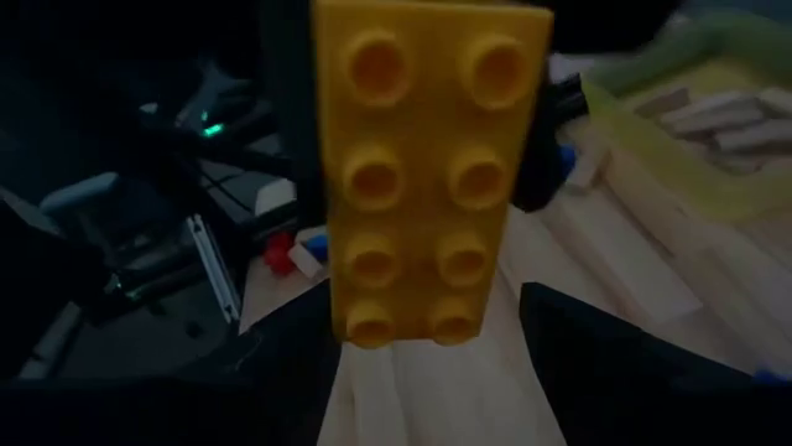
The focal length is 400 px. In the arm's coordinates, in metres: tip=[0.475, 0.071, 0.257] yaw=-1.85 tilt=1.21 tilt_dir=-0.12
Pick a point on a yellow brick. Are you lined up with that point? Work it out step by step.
Yellow brick: at (426, 174)
Spot straight below the gripper: (438, 293)
Offset right in the image ~ 0.013 m, ignoring height (the point only appears left of the landing spot because of the viewpoint)
Offset up in the image ~ -0.011 m, ignoring height (the point only appears above the landing spot because of the viewpoint)
Image right, in the arm's axes = (cos(yaw), sin(yaw)) = (cos(-1.85), sin(-1.85)) = (-0.276, -0.961)
Image up, in the arm's axes = (-sin(yaw), cos(yaw)) = (0.961, -0.276)
Move = offset right * image right + offset up * image up = 0.013 * (-0.276, -0.961) + (-0.011) * (0.961, -0.276) = (-0.014, -0.009) m
New position = tip + move = (0.475, 0.071) + (-0.014, -0.009) = (0.461, 0.062) m
Length of the move = sqrt((-0.014)**2 + (-0.009)**2) = 0.017 m
Lined up (within 0.02 m)? 0.017 < 0.02, so yes
